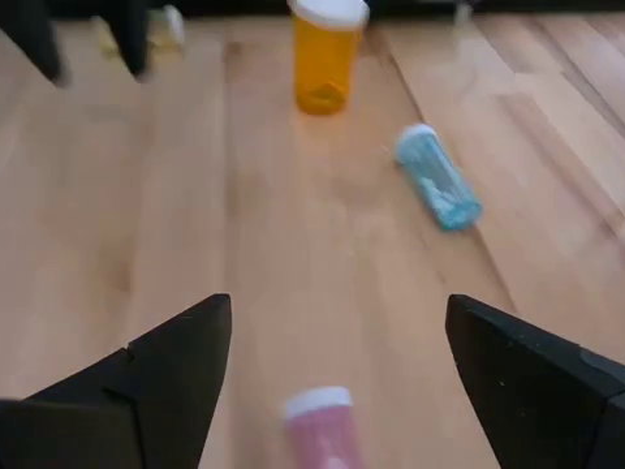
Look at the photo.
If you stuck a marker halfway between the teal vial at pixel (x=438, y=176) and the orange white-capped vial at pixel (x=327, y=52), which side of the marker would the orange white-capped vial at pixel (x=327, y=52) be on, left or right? Left
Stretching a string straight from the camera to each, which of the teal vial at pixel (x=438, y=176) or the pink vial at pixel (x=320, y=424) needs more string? The teal vial
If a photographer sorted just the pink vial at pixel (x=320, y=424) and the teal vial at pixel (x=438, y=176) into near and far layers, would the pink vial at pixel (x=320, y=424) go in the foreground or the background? The foreground
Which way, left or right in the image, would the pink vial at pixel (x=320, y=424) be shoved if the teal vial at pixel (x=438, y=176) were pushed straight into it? Left
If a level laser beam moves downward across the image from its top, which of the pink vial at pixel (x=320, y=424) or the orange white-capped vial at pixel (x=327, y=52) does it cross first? The orange white-capped vial
